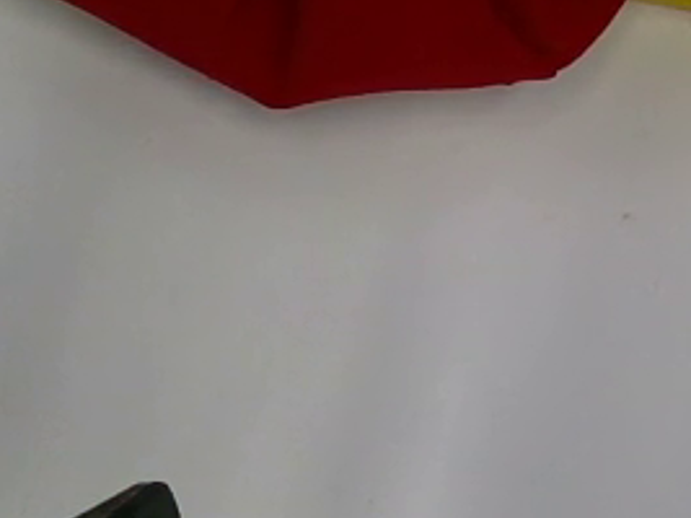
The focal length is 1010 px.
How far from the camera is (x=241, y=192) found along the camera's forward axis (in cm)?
39.4

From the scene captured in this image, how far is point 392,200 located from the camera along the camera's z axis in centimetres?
39.6

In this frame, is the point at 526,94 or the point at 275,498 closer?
the point at 275,498

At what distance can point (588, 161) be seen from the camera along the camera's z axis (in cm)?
40.8

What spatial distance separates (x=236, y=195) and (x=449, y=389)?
10.8 cm

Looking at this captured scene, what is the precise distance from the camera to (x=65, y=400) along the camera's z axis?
36.4cm

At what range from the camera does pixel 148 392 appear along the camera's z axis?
366 mm

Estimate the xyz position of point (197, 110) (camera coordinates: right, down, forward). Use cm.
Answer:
(-5.4, -5.5, 40.4)

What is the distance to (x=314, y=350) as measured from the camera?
37.5 cm

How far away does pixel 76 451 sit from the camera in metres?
0.358

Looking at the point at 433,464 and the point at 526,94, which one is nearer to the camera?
the point at 433,464

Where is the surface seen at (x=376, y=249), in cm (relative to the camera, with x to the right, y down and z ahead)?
(1.3, -0.3, 38.9)

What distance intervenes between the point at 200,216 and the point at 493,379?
0.124 metres

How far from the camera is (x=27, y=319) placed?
1.222ft

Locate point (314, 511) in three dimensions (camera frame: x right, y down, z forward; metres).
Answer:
(-0.011, 0.089, 0.355)

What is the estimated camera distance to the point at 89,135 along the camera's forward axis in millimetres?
397

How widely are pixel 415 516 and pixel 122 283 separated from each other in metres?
0.135

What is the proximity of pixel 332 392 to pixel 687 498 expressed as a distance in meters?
0.140

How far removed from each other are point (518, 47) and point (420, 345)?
113 millimetres

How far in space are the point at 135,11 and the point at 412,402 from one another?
16.4 cm
